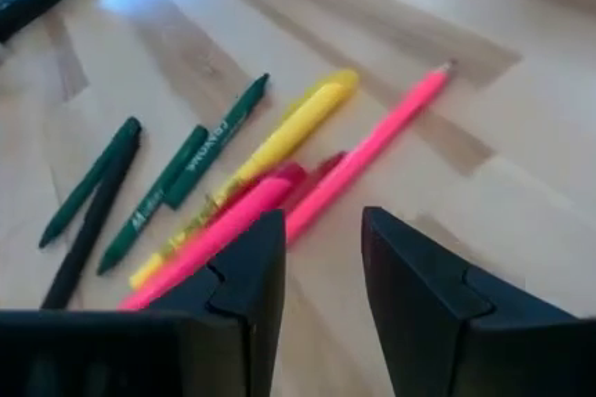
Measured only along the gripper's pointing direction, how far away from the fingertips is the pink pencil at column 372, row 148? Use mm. 77 millimetres forward.
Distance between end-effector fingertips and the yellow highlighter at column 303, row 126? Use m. Estimated at 0.100 metres.
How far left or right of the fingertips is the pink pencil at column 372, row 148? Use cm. 2.5 centimetres right, more or less.
